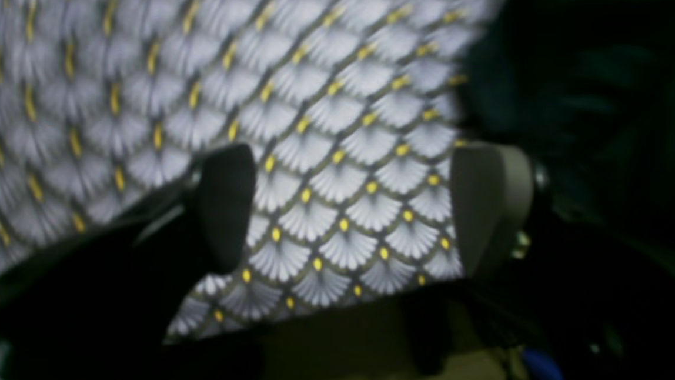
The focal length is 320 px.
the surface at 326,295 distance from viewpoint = 18.6 cm
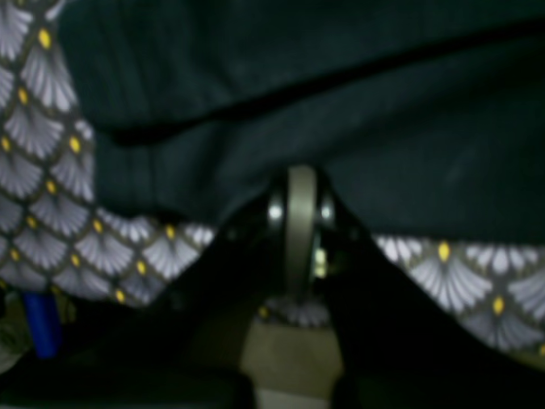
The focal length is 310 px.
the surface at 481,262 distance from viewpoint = 10.9 cm
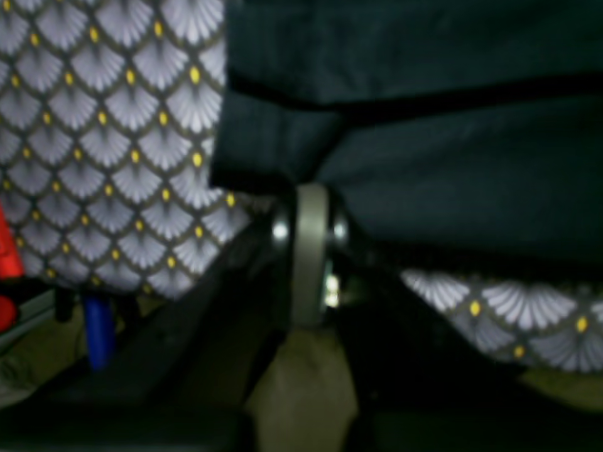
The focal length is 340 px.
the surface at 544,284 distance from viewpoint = 14.1 cm
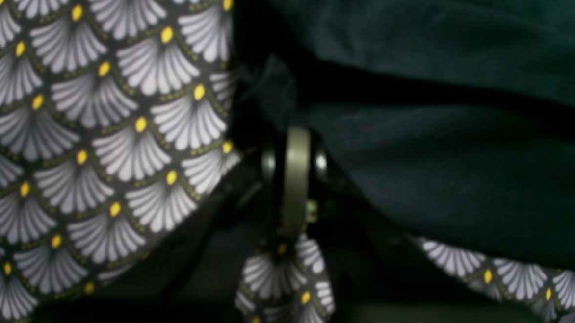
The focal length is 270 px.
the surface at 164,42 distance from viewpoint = 10.8 cm
